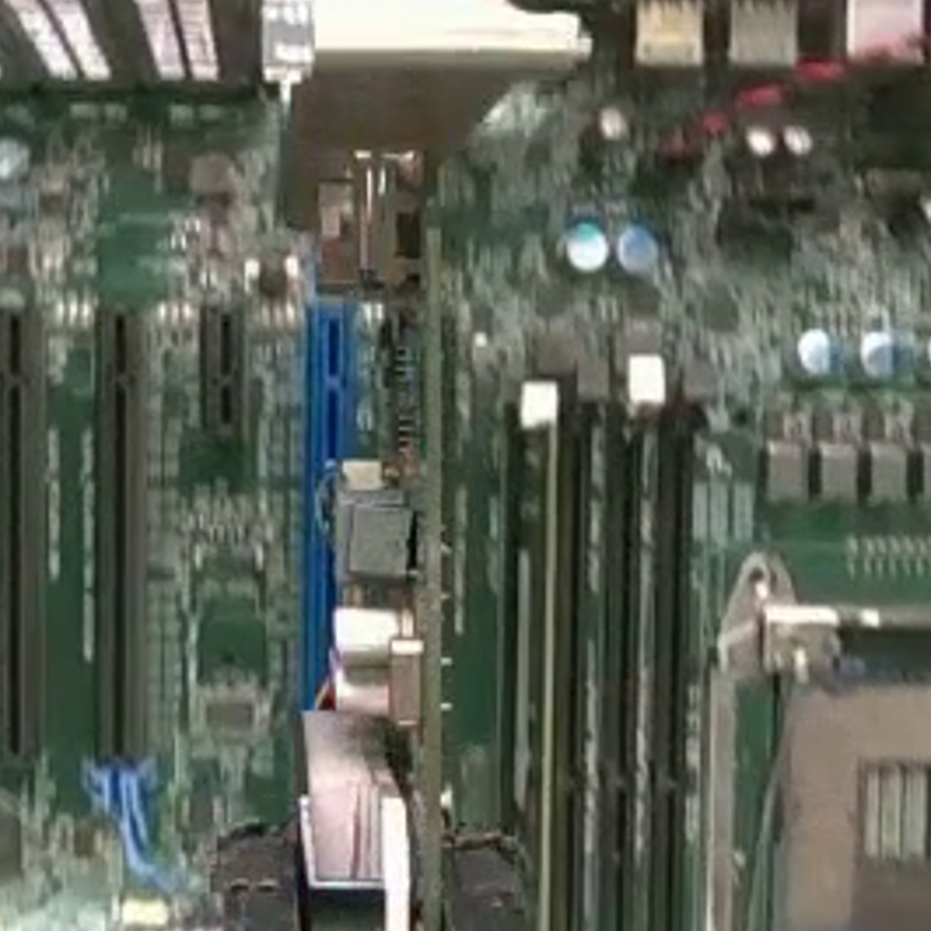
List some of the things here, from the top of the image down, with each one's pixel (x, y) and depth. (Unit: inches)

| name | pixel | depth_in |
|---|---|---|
| blue expansion slot | [330, 327] | 10.5 |
| black memory slot | [222, 330] | 10.4 |
| black memory slot | [120, 341] | 10.4 |

